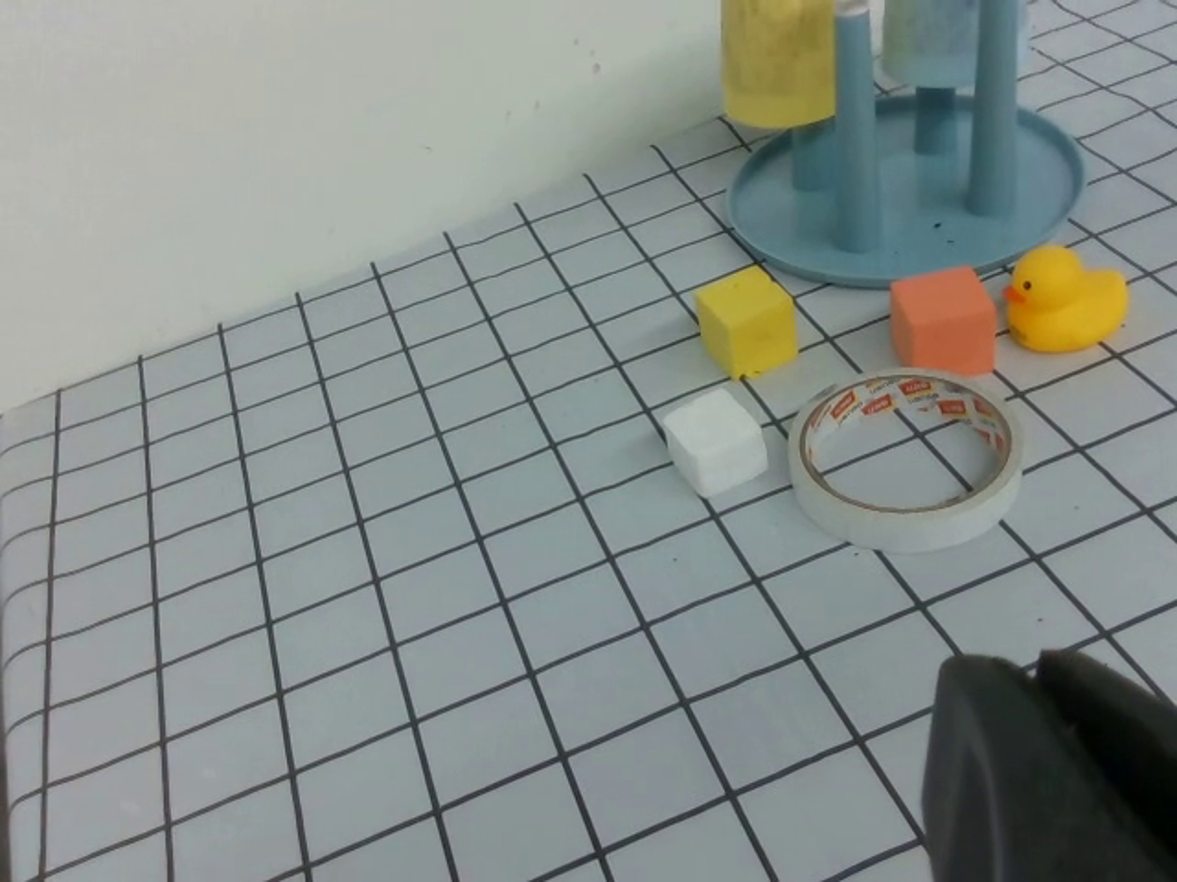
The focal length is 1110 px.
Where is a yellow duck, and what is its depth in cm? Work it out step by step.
Pixel: (1063, 304)
Edge pixels: (1014, 283), (1114, 329)
Apparent size = √((1114 - 1014)² + (329 - 283)²) = 110 px
Physical size ≈ 4.9 cm
Distance = focal length × physical size / apparent size = 1110 × 4.9 / 110 = 49.4 cm
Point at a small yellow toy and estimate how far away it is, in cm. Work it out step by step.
Pixel: (745, 311)
Edge pixels: (728, 276), (768, 369)
Apparent size = √((768 - 728)² + (369 - 276)²) = 101 px
Physical size ≈ 4.9 cm
Distance = focal length × physical size / apparent size = 1110 × 4.9 / 101 = 53.9 cm
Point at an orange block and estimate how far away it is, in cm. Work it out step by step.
Pixel: (942, 311)
Edge pixels: (892, 320), (995, 320)
Apparent size = 995 - 892 = 103 px
Physical size ≈ 4.4 cm
Distance = focal length × physical size / apparent size = 1110 × 4.4 / 103 = 47.4 cm
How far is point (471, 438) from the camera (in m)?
0.551
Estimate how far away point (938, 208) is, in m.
0.603
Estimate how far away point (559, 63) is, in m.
0.683
